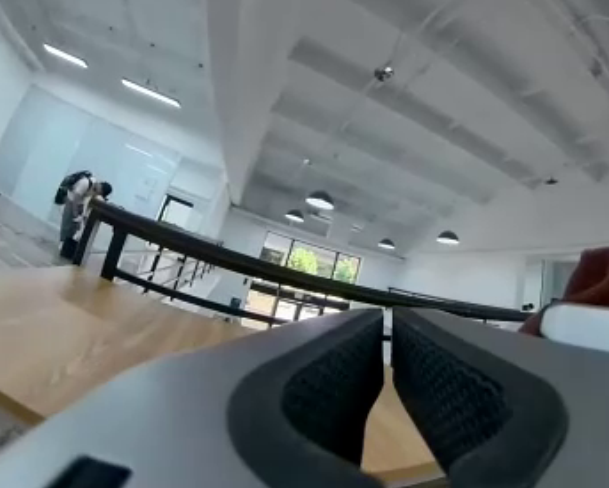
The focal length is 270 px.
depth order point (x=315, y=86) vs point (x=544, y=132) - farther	point (x=315, y=86)
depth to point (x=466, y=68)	8 feet
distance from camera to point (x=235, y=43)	5 feet
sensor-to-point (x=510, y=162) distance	13 feet
